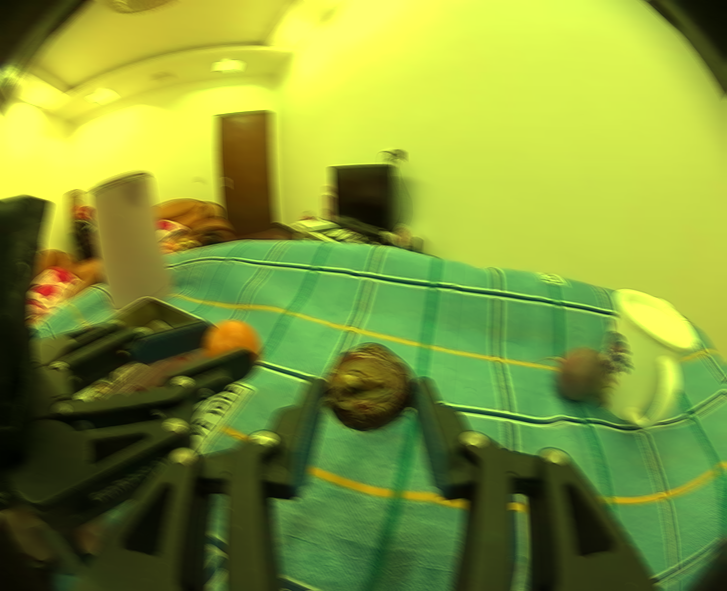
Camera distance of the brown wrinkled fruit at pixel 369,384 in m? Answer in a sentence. I'd estimate 0.111m.
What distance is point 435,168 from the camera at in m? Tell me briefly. Roughly 1.405m.
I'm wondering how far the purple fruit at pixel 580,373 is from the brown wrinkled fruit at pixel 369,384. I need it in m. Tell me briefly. Straight line: 0.190m.
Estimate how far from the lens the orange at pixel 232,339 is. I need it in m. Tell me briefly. About 0.147m.
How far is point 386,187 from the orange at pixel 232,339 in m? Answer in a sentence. My estimate is 1.676m.
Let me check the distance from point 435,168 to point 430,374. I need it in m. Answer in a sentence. It's about 1.499m.
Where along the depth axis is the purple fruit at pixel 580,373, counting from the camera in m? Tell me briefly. Depth: 0.178m.
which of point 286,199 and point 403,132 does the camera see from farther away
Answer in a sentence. That's point 286,199.
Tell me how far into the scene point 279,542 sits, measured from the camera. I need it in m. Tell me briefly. Somewhere near 0.111m.
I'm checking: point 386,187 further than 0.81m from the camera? yes
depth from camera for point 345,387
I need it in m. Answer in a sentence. It's roughly 0.112m from the lens.
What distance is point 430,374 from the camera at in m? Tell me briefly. About 0.236m.
